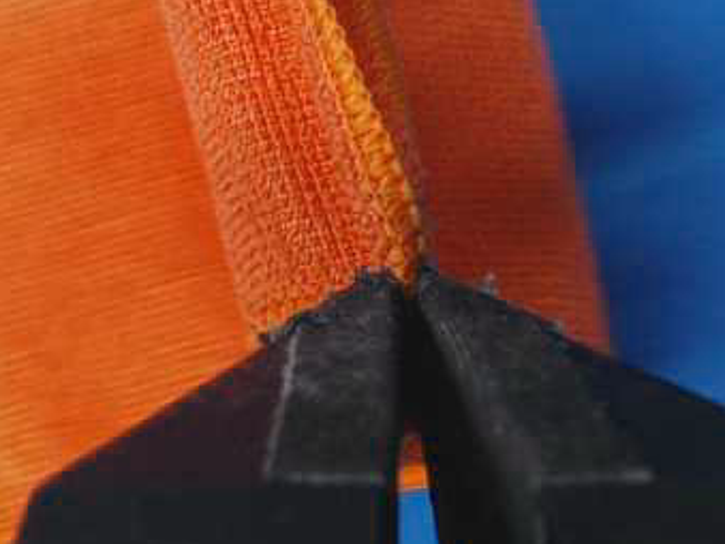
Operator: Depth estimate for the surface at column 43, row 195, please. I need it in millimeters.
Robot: Around 252 mm
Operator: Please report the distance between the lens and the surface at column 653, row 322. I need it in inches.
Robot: Around 10.1 in
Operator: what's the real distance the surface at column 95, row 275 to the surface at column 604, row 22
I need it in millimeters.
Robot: Around 108 mm
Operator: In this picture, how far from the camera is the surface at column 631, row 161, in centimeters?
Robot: Around 26.3 cm
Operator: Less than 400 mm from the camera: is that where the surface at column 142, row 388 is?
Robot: Yes
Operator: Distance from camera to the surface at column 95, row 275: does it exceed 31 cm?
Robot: No
